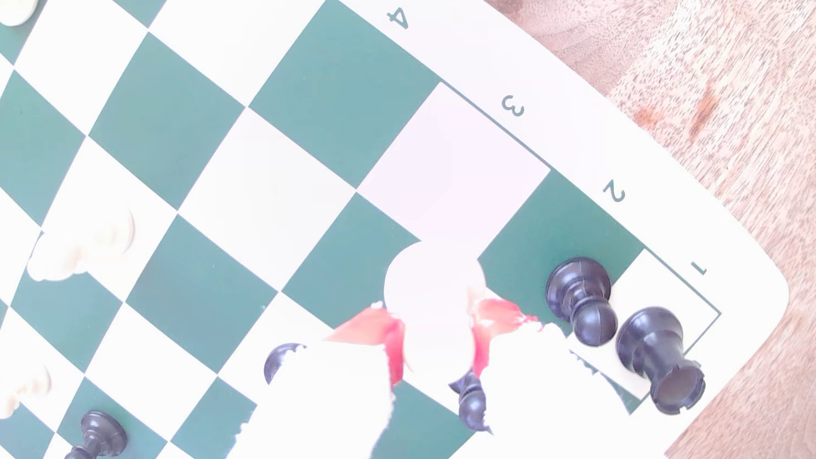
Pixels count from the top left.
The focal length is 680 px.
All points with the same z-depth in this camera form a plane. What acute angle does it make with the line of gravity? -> 73 degrees
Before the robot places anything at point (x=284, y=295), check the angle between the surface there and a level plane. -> 0 degrees
